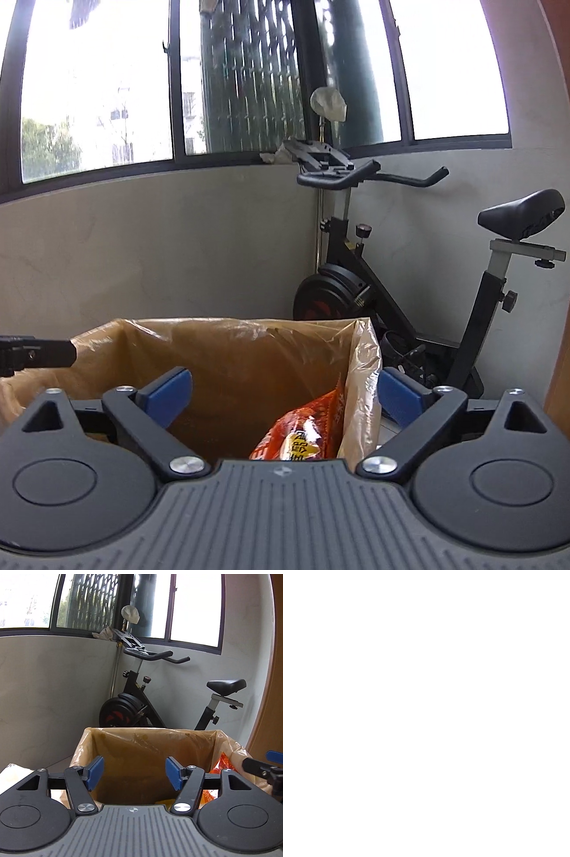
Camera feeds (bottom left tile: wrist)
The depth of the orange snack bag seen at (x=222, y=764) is 28.1 centimetres.
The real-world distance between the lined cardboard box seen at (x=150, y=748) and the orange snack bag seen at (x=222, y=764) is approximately 14.9 centimetres.
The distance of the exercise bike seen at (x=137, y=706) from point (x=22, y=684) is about 77.7 centimetres.
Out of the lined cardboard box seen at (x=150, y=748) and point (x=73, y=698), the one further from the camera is point (x=73, y=698).
